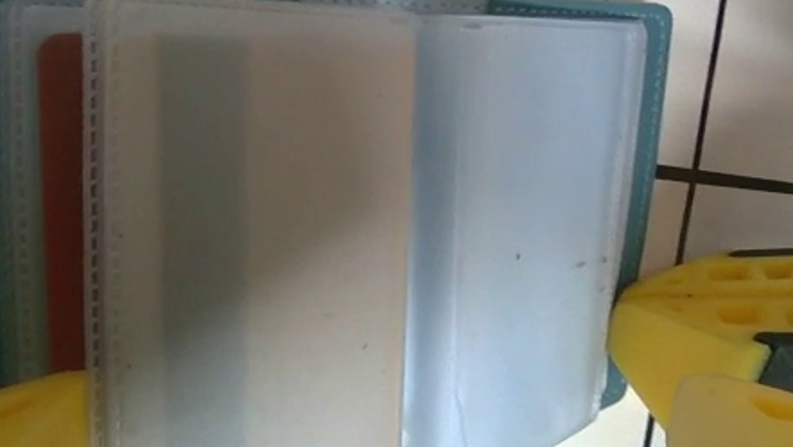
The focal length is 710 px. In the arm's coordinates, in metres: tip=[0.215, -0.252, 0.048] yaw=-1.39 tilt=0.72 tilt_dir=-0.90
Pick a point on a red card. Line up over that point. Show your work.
Red card: pixel (65, 200)
Where the gripper would land: (300, 347)
Offset right in the image ≈ -0.033 m
Offset up in the image ≈ 0.027 m
Image right, in the arm's axes = (cos(yaw), sin(yaw)) = (cos(-1.39), sin(-1.39)) = (0.180, -0.984)
Image up, in the arm's axes = (-sin(yaw), cos(yaw)) = (0.984, 0.180)
Move = offset right × image right + offset up × image up = -0.033 × (0.180, -0.984) + 0.027 × (0.984, 0.180) = (0.021, 0.037) m
New position = tip + move = (0.215, -0.252) + (0.021, 0.037) = (0.236, -0.215) m
Distance to move = √(0.021² + 0.037²) = 0.043 m
Lined up already (within 0.02 m)? 0.043 ≥ 0.02, so no
